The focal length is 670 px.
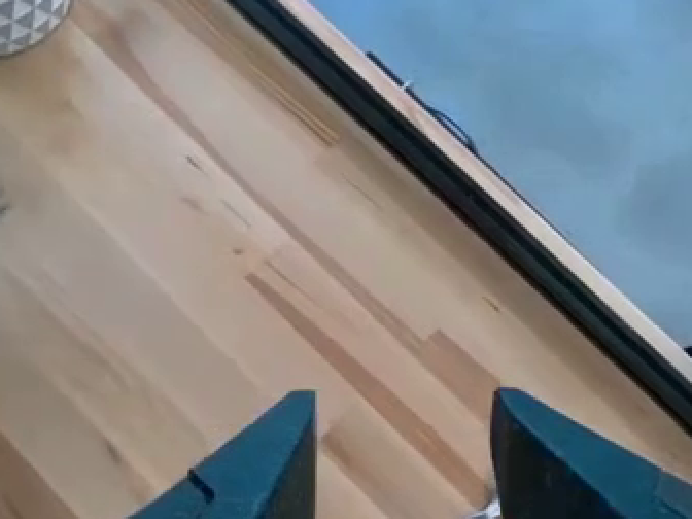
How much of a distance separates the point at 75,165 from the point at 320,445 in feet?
0.85

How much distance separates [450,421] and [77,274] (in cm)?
26.9

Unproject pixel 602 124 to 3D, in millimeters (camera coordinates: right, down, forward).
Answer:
(575, -300, 1514)

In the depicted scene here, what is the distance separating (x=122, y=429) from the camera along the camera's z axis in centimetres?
42.2

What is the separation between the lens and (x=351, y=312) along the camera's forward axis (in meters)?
0.46

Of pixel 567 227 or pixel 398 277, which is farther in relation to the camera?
pixel 567 227

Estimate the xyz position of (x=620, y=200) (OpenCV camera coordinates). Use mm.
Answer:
(597, -126, 1458)

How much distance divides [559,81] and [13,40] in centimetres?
130.5

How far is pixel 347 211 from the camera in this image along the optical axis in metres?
0.48

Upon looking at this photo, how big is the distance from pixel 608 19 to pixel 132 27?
140.4 cm

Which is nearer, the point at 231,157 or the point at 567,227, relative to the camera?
the point at 231,157

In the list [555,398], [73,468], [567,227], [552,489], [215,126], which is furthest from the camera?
[567,227]

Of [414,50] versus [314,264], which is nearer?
[314,264]

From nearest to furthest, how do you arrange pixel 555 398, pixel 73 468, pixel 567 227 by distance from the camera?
pixel 73 468
pixel 555 398
pixel 567 227

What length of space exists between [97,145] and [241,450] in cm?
44.4

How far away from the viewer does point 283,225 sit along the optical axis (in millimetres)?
473

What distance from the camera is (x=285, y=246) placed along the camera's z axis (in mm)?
468

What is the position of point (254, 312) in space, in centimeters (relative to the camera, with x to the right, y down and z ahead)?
(-6.2, 3.6, 45.2)

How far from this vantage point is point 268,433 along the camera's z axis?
0.09m

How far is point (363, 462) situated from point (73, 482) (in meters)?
0.18

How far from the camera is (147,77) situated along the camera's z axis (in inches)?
19.62

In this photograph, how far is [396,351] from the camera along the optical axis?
452 mm

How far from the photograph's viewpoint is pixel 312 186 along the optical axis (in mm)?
483
